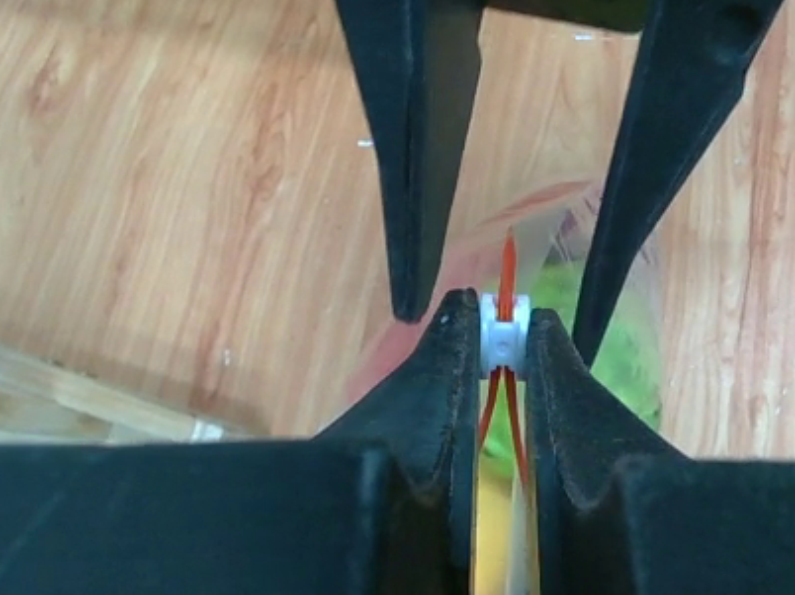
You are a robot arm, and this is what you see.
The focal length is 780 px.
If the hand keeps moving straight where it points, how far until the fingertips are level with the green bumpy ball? 4.3 inches ahead.
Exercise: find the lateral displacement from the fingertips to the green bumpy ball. It's 2.2 inches to the right.
